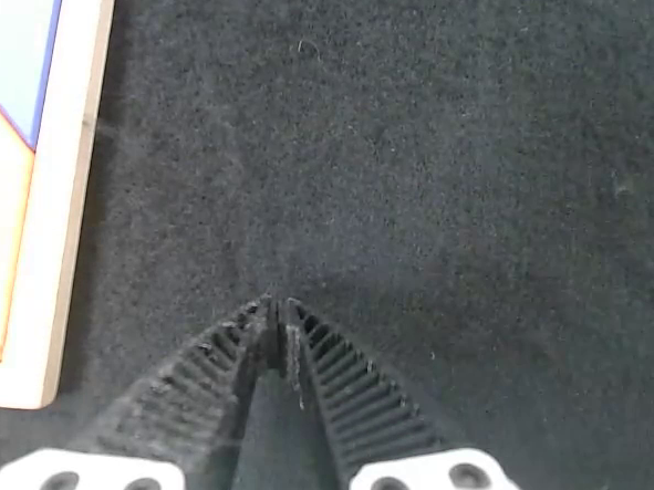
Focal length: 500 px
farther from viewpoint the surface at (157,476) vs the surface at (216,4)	the surface at (216,4)
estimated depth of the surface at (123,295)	15 centimetres
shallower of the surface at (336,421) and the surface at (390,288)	the surface at (336,421)
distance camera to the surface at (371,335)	16 centimetres
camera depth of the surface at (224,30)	16 centimetres
